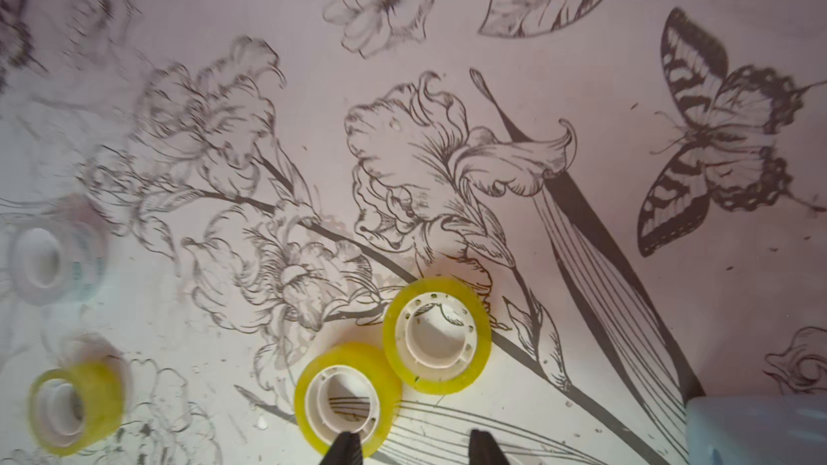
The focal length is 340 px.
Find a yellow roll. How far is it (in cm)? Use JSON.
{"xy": [76, 397], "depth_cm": 20.2}
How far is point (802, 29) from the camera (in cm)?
13.5
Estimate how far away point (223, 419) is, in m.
0.187
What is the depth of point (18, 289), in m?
0.193
